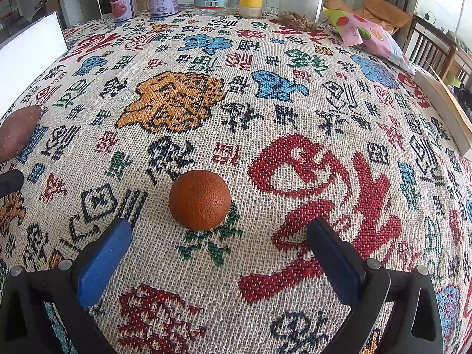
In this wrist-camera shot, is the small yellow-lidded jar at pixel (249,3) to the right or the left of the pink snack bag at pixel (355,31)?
left
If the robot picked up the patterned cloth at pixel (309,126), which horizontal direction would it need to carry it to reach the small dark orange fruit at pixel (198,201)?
left
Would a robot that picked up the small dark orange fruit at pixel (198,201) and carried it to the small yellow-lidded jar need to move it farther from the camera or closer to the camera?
farther
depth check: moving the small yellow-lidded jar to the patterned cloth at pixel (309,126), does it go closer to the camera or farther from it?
closer
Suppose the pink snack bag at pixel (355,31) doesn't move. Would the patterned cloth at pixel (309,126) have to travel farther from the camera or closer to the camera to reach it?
farther
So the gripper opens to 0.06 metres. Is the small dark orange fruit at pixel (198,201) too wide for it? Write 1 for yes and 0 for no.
0
